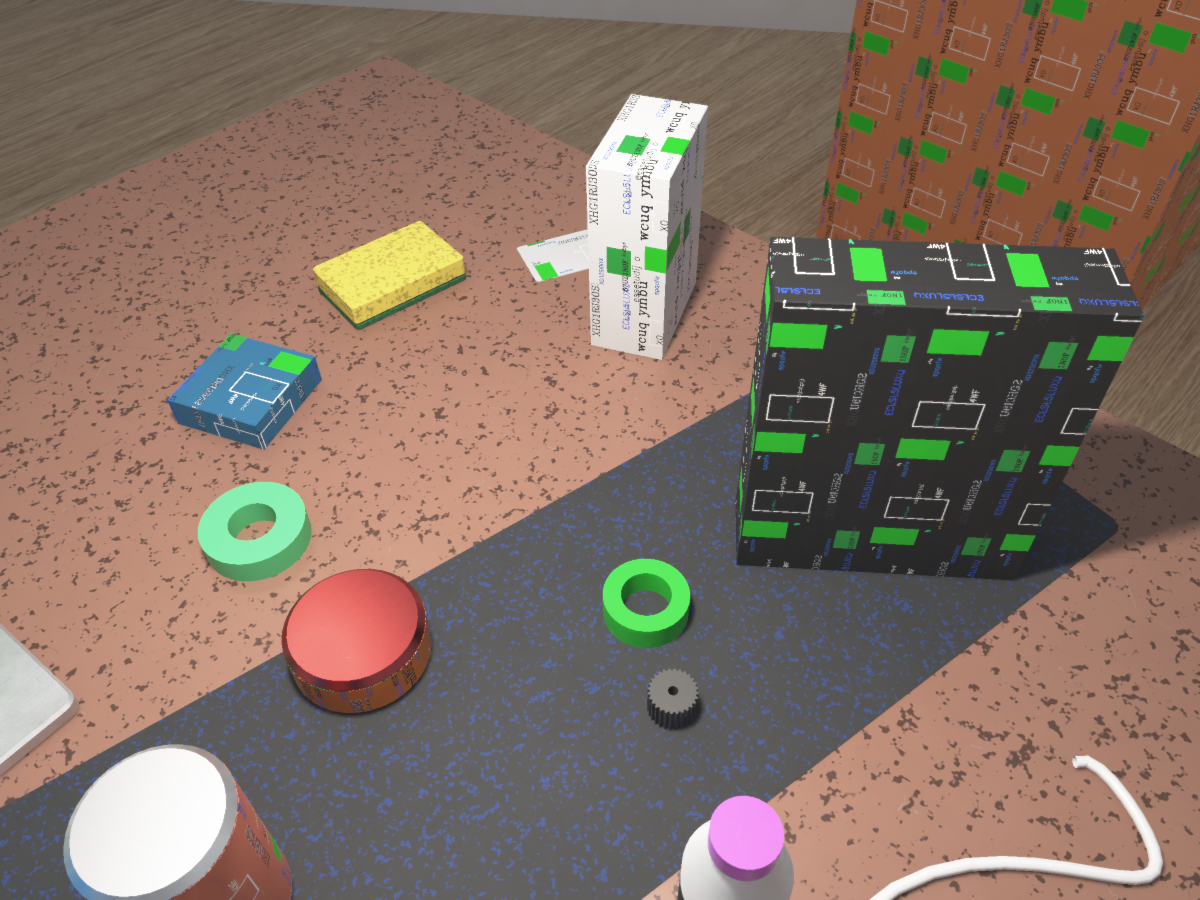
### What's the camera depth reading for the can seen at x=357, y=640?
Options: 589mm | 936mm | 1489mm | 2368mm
589mm

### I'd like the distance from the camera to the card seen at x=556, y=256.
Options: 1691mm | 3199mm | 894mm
894mm

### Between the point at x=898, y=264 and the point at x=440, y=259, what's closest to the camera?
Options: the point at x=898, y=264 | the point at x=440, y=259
the point at x=898, y=264

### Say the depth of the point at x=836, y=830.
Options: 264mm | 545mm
545mm

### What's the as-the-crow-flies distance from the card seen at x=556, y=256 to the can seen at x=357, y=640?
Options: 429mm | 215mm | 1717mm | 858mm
429mm

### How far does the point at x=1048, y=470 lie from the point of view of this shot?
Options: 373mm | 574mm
574mm

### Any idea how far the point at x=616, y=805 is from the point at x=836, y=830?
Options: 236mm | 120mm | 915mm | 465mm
120mm

